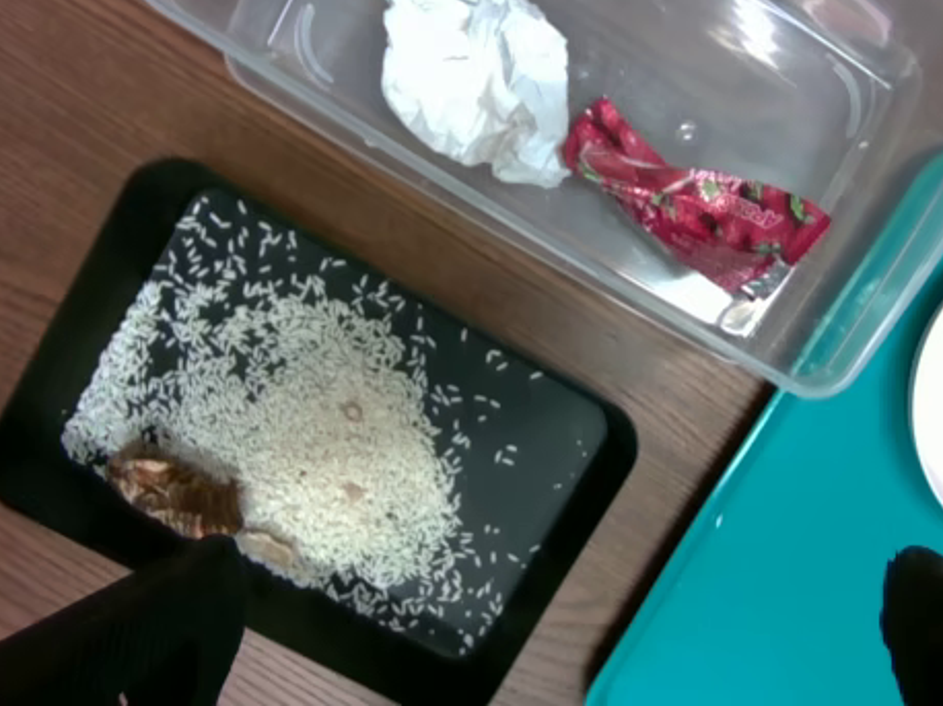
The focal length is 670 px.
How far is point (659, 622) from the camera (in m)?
0.375
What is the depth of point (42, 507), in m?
0.345
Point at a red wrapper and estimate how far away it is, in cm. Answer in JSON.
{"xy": [734, 225], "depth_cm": 30.7}
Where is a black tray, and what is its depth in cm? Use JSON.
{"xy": [546, 501], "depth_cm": 36.6}
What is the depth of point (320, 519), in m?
0.356
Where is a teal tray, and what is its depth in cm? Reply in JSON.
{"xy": [752, 632], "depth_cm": 37.9}
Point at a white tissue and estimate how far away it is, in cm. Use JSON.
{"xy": [476, 48], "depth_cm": 30.4}
